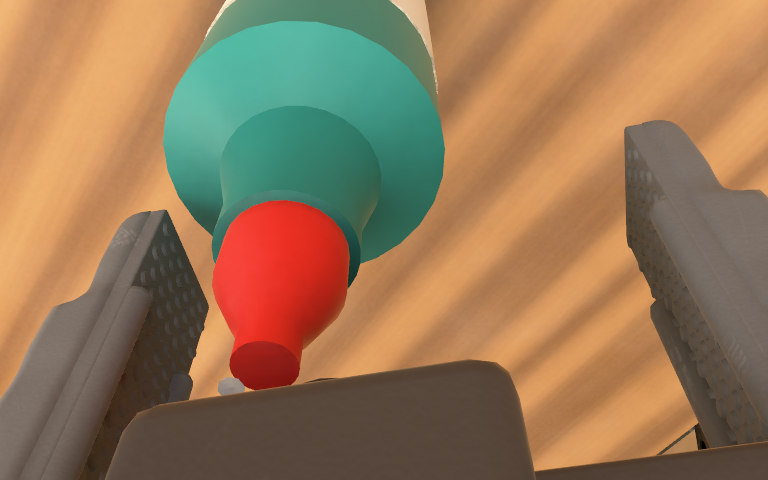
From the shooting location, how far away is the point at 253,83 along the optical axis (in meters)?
0.141

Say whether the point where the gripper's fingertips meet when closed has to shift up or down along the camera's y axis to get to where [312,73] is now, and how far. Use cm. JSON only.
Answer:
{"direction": "up", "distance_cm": 2.8}

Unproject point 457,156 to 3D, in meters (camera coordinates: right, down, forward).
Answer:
(0.030, -0.034, 0.297)

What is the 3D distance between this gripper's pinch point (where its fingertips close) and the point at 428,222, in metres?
0.157

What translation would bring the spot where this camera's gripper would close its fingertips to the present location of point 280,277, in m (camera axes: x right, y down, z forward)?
(-0.019, 0.009, -0.048)

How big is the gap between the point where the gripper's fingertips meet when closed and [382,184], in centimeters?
1.2

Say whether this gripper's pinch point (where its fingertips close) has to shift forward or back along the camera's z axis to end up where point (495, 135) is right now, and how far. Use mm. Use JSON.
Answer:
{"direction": "forward", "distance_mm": 133}

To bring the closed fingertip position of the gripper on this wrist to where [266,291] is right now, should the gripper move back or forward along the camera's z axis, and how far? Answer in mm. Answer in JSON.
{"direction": "back", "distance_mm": 49}

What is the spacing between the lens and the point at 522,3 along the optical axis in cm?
26.2

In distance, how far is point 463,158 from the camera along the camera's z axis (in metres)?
0.297

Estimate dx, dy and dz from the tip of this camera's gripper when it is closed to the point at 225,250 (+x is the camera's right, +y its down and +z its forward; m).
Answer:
(-0.029, 0.005, -0.042)

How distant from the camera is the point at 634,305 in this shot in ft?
1.116

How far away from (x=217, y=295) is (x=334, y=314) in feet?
0.062

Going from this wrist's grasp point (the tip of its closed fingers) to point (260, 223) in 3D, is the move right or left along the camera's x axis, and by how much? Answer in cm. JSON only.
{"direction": "left", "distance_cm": 2.3}

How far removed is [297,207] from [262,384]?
3.0 cm

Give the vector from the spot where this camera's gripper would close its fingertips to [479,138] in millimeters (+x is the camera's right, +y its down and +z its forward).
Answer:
(35, -37, 134)

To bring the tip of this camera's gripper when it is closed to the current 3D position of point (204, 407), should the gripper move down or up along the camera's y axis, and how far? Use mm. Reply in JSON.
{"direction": "down", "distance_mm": 17}

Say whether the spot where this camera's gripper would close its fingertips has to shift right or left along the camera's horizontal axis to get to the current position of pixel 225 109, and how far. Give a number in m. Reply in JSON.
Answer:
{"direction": "left", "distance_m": 0.034}

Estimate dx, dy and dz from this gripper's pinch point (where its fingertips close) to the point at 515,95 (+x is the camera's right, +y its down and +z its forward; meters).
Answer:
(0.047, -0.052, 0.124)

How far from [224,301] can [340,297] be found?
18 millimetres
